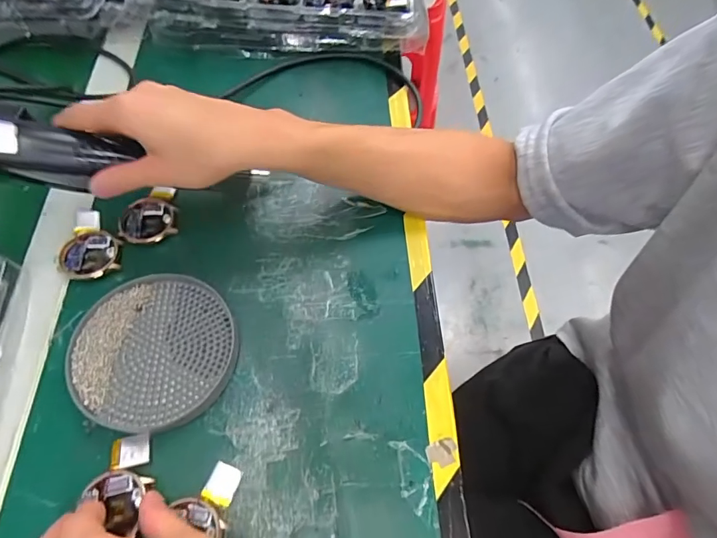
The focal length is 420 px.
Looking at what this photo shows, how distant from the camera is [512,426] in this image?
446 millimetres

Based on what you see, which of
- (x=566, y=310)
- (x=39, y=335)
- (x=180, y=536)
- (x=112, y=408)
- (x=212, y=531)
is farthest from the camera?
(x=566, y=310)

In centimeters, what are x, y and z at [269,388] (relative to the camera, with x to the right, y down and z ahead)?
(-6.6, 8.8, 31.1)

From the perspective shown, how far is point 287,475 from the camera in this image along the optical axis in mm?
285

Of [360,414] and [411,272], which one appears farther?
[411,272]

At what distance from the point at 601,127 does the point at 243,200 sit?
300 millimetres

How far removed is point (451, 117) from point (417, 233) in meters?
1.746

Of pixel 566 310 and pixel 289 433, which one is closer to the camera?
pixel 289 433

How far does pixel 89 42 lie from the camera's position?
19.71 inches

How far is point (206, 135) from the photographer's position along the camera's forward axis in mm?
282

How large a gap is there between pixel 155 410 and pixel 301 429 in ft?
0.334

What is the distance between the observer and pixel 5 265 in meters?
0.330

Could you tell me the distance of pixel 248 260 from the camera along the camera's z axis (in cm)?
36.1

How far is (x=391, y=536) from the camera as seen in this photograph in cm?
27.3

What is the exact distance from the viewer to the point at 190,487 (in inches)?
10.86

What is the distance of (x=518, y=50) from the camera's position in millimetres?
1747

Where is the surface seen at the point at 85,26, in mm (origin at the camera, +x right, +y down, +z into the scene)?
(-305, -270, 469)

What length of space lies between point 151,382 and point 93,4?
0.410m

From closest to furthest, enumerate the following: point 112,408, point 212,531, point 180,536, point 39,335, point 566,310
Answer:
point 180,536 < point 212,531 < point 112,408 < point 39,335 < point 566,310

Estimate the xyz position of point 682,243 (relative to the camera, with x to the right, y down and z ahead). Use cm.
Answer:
(22.7, -1.8, 29.5)

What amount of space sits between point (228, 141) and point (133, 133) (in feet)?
0.222

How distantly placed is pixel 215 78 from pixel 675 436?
1.822 feet

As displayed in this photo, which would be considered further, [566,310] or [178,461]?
[566,310]
